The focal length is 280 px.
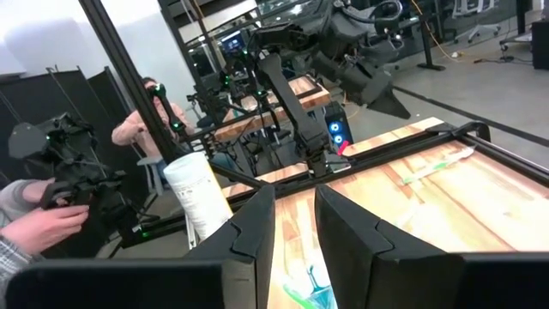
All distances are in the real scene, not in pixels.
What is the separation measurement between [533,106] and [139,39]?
4.092 m

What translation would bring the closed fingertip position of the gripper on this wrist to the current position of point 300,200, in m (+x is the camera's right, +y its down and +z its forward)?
(0.062, 0.106, 0.624)

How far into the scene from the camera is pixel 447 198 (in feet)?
1.786

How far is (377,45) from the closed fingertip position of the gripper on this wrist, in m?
0.447

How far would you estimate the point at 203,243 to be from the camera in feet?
0.210

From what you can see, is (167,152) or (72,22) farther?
(72,22)

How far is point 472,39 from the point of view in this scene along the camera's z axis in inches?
166.69

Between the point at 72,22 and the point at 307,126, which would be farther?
the point at 72,22

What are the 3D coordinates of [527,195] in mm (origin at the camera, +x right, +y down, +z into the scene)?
(445, 74, 481)

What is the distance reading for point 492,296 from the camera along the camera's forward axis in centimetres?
3.6

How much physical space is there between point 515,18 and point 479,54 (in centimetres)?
89.6

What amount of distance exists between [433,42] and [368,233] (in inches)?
211.82

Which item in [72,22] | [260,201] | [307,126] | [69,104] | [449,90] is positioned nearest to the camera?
[260,201]

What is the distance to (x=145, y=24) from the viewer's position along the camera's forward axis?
3431 mm

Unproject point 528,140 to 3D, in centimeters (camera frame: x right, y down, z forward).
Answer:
(170.6, -8.3, 183.3)

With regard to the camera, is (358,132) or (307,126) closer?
(307,126)

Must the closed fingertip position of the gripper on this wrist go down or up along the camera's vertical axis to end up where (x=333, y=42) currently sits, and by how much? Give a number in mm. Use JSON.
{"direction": "up", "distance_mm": 210}

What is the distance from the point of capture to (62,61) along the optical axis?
327.7 centimetres

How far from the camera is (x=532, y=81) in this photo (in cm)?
251.5

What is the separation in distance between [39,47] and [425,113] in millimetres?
4304

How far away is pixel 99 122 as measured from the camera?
3.027m

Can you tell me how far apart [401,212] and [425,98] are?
2.989 metres

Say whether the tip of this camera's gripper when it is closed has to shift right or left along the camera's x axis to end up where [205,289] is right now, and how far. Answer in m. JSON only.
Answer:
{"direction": "left", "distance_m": 0.019}

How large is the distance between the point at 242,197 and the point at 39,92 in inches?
108.07

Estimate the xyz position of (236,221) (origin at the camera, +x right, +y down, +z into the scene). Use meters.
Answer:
(-0.010, 0.019, 0.075)

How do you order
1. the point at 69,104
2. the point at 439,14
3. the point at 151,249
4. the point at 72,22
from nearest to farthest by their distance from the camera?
the point at 151,249
the point at 69,104
the point at 72,22
the point at 439,14

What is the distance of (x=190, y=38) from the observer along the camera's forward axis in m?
4.657
